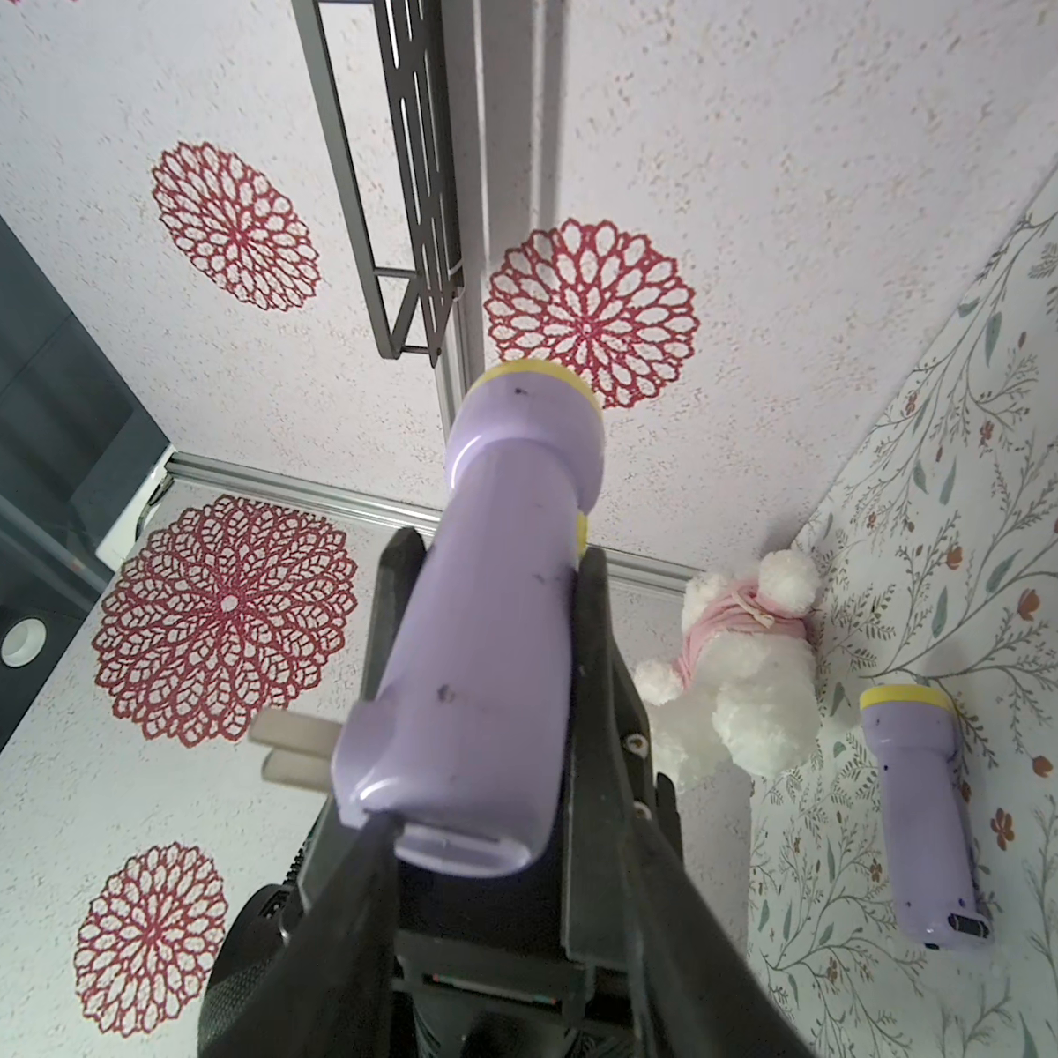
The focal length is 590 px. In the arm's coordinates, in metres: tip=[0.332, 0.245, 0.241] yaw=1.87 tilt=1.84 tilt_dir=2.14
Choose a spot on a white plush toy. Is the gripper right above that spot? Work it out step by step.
White plush toy: at (728, 703)
Spot straight below the gripper: (510, 856)
Offset right in the image ≈ 0.255 m
Offset up in the image ≈ 0.295 m
Image right, in the arm's axes = (cos(yaw), sin(yaw)) = (cos(1.87), sin(1.87)) = (-0.295, 0.956)
Image up, in the arm's axes = (-sin(yaw), cos(yaw)) = (-0.956, -0.295)
Move = offset right × image right + offset up × image up = 0.255 × (-0.295, 0.956) + 0.295 × (-0.956, -0.295) = (-0.357, 0.157) m
Target = tip + move = (0.332, 0.245) + (-0.357, 0.157) = (-0.025, 0.402) m
Distance to move = √((-0.357)² + 0.157²) = 0.390 m
Lined up (within 0.02 m)? 0.390 ≥ 0.02, so no
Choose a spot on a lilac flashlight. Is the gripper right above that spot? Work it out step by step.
Lilac flashlight: at (911, 733)
Spot straight below the gripper: (510, 856)
Offset right in the image ≈ 0.201 m
Offset up in the image ≈ 0.207 m
Image right, in the arm's axes = (cos(yaw), sin(yaw)) = (cos(1.87), sin(1.87)) = (-0.295, 0.956)
Image up, in the arm's axes = (-sin(yaw), cos(yaw)) = (-0.956, -0.295)
Move = offset right × image right + offset up × image up = 0.201 × (-0.295, 0.956) + 0.207 × (-0.956, -0.295) = (-0.257, 0.131) m
Target = tip + move = (0.332, 0.245) + (-0.257, 0.131) = (0.075, 0.376) m
Distance to move = √((-0.257)² + 0.131²) = 0.288 m
Lined up (within 0.02 m)? 0.288 ≥ 0.02, so no
